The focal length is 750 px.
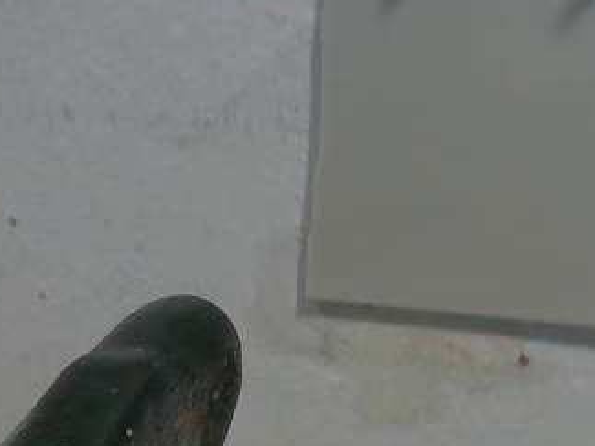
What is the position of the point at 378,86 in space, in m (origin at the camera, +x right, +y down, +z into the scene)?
(0.030, -0.050, 0.275)

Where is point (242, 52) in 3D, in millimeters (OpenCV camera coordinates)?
(-19, -63, 285)

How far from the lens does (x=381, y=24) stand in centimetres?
27.0

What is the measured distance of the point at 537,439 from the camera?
29.1 centimetres

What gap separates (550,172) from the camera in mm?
265

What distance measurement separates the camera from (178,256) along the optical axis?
30.9 centimetres

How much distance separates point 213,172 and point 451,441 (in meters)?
0.15

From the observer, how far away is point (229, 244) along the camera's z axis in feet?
0.99

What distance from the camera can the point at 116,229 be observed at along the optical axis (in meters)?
0.31

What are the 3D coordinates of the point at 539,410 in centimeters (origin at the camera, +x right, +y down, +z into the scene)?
(9.9, 7.7, 28.8)

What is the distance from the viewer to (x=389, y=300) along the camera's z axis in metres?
0.29

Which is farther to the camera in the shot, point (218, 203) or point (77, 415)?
point (218, 203)

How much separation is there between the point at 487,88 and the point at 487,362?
108mm

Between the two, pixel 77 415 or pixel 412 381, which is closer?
pixel 77 415

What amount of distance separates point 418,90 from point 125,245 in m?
0.13

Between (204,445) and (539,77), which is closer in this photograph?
(204,445)

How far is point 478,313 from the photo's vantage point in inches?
11.18

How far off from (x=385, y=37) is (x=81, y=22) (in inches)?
4.47

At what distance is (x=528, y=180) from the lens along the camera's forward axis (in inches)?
10.55

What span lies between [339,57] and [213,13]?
0.160 ft

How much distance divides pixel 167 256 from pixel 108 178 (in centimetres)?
3.8
